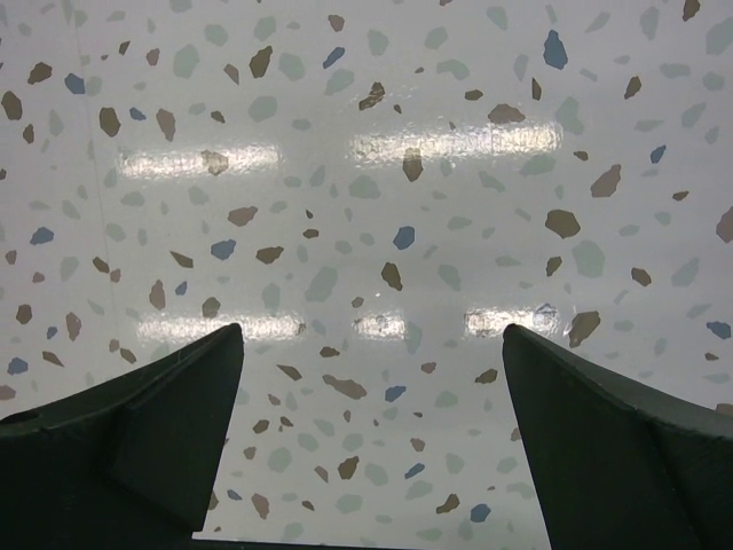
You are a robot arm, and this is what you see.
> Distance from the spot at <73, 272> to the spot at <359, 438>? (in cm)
23.3
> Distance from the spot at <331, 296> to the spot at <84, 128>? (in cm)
20.1
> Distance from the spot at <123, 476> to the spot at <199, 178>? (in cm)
24.9
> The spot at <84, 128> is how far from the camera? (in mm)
299
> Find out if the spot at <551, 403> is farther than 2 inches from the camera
yes
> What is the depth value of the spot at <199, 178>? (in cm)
29.5
